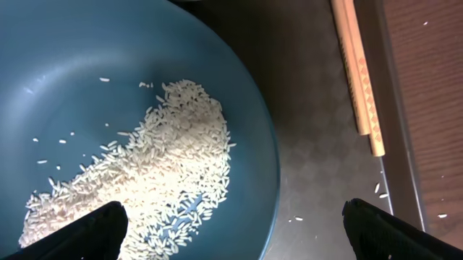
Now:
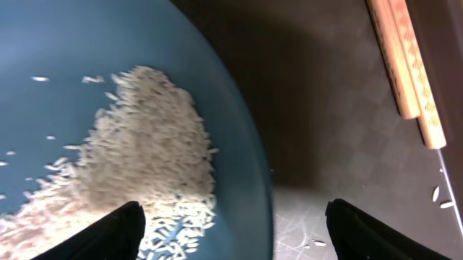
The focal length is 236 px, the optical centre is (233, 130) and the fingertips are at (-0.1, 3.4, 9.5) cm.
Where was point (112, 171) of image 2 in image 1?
[156, 154]
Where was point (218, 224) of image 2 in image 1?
[228, 199]
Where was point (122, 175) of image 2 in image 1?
[163, 157]
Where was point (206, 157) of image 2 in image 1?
[226, 149]
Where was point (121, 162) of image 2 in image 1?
[162, 147]
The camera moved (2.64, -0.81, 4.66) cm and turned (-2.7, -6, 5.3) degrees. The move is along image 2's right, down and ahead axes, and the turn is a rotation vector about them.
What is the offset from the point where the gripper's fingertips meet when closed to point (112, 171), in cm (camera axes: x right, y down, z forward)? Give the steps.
In image 1: (156, 154)
Lens distortion: small
With the camera's turn undone = (156, 154) rotated by (2.7, 6, -5.3) degrees = (185, 148)
Parallax in x = 185 - 112 = 73 px
Pixels from centre = 185 - 233 = -48 px
Depth = (focal length · move right - pixels from centre · move ahead) / parallax = (236 · 2.64 - (-48) · 4.66) / 73 = (623.04 - (-223.68)) / 73 = 846.72 / 73 = 11.6 cm
Right of the camera = (x - centre x) · depth / focal length = (112 - 233) · 11.6 / 236 = -5.9 cm
Down from the camera = (y - centre y) · depth / focal length = (171 - 130) · 11.6 / 236 = 2.0 cm
From the fingertips = (right, down, depth) - fingertips = (-5.9, 2.0, 11.6) - (-0.1, 3.4, 9.5) = (-5.8, -1.4, 2.1) cm
If I closed now, would that point be between the fingertips? no
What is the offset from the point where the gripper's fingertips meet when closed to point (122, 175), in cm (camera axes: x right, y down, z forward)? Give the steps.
In image 1: (163, 157)
Lens distortion: small
With the camera's turn undone = (163, 157) rotated by (2.7, 6, -5.3) degrees = (192, 150)
Parallax in x = 192 - 122 = 70 px
Pixels from centre = 192 - 233 = -41 px
Depth = (focal length · move right - pixels from centre · move ahead) / parallax = (236 · 2.64 - (-41) · 4.66) / 70 = (623.04 - (-191.06)) / 70 = 814.1 / 70 = 11.6 cm
Right of the camera = (x - centre x) · depth / focal length = (122 - 233) · 11.6 / 236 = -5.5 cm
Down from the camera = (y - centre y) · depth / focal length = (175 - 130) · 11.6 / 236 = 2.2 cm
From the fingertips = (right, down, depth) - fingertips = (-5.5, 2.2, 11.6) - (-0.1, 3.4, 9.5) = (-5.4, -1.2, 2.1) cm
If I closed now, would that point be between the fingertips? no
